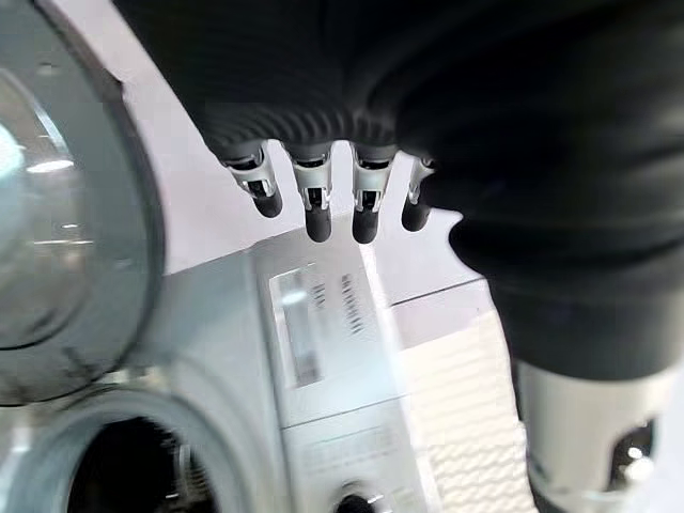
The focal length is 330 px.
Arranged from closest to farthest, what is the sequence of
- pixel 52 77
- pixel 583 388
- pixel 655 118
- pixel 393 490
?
1. pixel 655 118
2. pixel 583 388
3. pixel 52 77
4. pixel 393 490

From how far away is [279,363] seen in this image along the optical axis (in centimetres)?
34.8

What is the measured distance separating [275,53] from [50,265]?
357mm

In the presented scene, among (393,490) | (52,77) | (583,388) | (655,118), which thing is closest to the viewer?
(655,118)

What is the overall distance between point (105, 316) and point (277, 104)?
33.6 centimetres

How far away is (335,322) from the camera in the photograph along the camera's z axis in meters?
0.35

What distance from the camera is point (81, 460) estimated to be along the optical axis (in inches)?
15.88

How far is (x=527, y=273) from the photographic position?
0.07 meters

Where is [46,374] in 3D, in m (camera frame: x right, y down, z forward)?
(-0.312, 0.101, 0.343)

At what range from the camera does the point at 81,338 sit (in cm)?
33.0

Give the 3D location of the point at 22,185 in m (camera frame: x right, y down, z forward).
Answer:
(-0.270, -0.076, 0.275)

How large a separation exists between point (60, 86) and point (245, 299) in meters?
0.23

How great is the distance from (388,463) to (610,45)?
0.35 metres

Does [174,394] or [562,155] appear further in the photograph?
[174,394]

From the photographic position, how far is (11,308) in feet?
1.04

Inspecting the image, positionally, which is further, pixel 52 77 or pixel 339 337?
pixel 339 337

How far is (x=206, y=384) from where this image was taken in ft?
1.17

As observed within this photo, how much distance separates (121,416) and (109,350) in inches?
4.20

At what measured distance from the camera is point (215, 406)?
1.147ft

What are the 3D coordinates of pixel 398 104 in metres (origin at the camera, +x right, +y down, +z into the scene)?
(0.010, -0.034, 0.065)

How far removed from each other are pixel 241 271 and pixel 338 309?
0.12 metres

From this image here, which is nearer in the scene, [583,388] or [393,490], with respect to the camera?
[583,388]

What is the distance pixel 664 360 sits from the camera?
0.06 m
